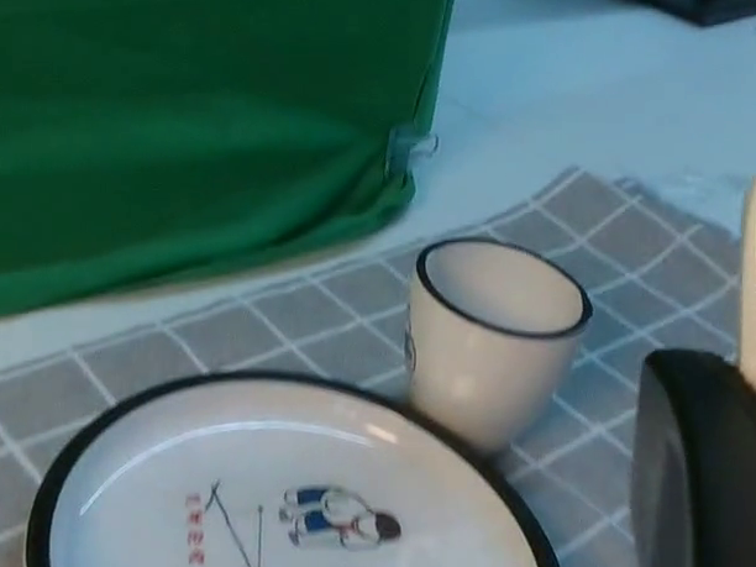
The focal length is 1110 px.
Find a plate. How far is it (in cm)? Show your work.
Position in the image: (252, 478)
Edges: (43, 480), (502, 480)
Size in the image = 502 − 43 = 459 px
Physical size ≈ 17.7 cm
Depth = focal length × physical size ÷ size in the image = 1110 × 17.7 ÷ 459 = 42.8 cm
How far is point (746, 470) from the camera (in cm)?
9.4
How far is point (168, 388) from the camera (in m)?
0.454
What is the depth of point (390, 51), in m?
0.604
